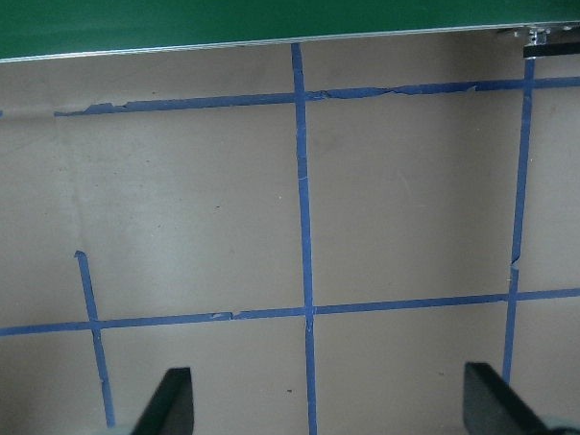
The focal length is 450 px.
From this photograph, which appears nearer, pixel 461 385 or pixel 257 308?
pixel 257 308

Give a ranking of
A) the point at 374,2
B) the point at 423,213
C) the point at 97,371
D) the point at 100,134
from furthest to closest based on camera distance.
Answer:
the point at 97,371 > the point at 423,213 > the point at 100,134 > the point at 374,2

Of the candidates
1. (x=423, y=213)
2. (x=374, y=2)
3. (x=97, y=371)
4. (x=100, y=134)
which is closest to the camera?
(x=374, y=2)

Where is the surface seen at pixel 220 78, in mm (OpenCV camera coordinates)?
(-70, -140, 449)

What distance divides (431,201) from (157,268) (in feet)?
1.02

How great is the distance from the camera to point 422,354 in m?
0.54

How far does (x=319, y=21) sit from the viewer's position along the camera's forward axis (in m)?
0.37

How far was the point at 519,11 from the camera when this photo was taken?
37.3 centimetres

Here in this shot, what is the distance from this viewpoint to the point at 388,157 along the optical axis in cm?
47.5

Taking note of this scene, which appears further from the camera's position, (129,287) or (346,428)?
(346,428)

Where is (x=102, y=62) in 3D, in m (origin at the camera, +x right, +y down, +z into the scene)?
(-0.186, -0.153, 0.442)

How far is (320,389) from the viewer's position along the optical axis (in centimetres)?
54.3

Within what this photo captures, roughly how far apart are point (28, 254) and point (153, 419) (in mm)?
452

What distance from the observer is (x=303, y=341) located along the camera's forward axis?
0.53 meters

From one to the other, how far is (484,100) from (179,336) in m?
0.42

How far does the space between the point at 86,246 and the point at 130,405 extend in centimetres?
20.5

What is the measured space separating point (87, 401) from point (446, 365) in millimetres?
433

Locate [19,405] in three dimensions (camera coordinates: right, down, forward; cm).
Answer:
(-32.5, 22.6, 53.7)

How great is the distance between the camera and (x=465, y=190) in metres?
0.49

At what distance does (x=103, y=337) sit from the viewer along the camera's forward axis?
0.52 meters

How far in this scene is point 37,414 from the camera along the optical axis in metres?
0.54

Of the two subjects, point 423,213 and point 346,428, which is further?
point 346,428

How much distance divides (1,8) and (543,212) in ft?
1.84
